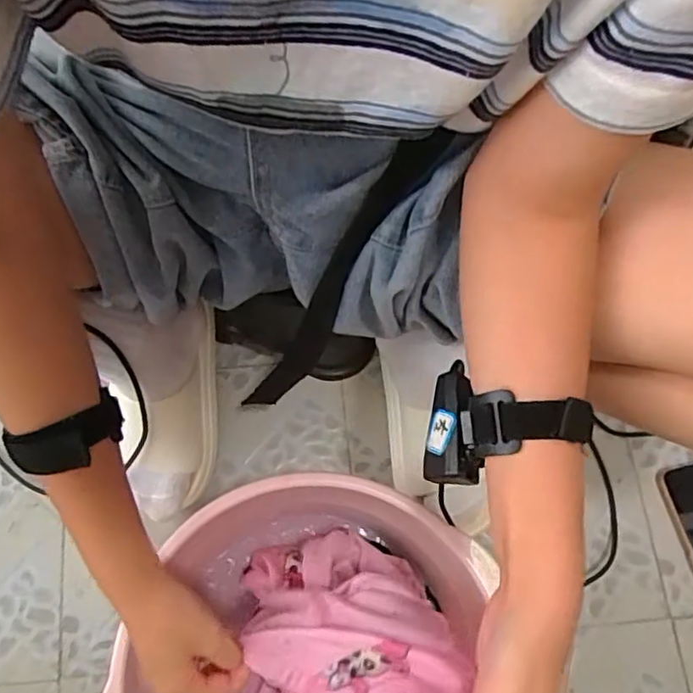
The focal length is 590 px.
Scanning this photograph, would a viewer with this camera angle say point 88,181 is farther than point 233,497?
No

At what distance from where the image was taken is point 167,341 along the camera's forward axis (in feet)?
1.706

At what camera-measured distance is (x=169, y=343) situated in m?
0.523

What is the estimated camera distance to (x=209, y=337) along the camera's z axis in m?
0.585

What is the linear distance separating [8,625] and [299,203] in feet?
1.631

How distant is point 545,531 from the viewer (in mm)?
309

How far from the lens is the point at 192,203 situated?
0.379m

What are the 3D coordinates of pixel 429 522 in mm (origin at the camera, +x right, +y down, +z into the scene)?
(68, 146, 486)

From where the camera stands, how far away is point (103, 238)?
380 millimetres

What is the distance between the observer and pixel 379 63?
0.272 meters

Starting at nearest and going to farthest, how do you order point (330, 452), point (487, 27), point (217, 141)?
point (487, 27)
point (217, 141)
point (330, 452)

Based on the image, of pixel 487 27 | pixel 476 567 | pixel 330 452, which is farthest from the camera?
pixel 330 452

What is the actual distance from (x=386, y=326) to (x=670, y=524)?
0.387 m

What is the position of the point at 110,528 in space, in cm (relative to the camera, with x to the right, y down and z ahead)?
(-14.2, 11.0, 34.2)

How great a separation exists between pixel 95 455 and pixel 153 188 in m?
0.165

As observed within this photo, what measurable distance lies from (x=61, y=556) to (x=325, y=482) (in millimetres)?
292

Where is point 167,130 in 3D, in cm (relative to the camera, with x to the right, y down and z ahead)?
(-10.8, -12.9, 35.6)

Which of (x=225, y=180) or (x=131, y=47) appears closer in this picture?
(x=131, y=47)

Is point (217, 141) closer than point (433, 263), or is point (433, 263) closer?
point (217, 141)

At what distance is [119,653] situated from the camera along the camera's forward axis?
433mm

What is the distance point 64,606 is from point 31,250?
409 mm

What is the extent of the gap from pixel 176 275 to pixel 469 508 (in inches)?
14.19

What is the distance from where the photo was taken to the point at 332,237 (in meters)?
0.404
